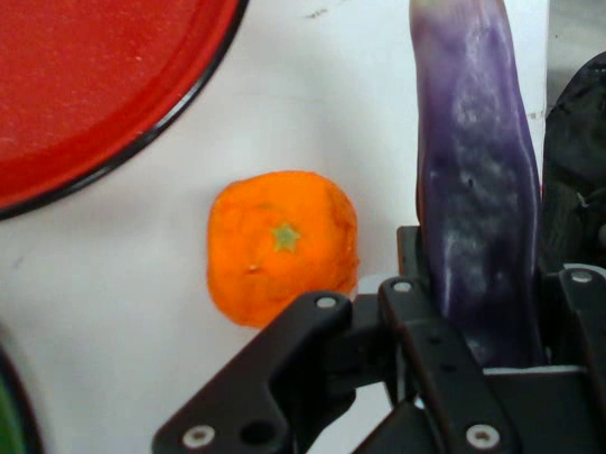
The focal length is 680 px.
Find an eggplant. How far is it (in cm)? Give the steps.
Location: (475, 161)
Opposite edges: (418, 143), (530, 139)
Apparent span = sqrt((530 - 418)**2 + (143 - 139)**2) = 112 px
Real span ~ 2.8 cm
Distance = focal length * real span / apparent span = 680 * 2.8 / 112 = 17.0 cm
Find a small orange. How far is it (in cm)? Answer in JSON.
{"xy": [281, 246], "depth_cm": 22.5}
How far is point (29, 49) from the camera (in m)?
0.274
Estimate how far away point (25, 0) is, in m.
0.278
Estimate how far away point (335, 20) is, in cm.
29.2
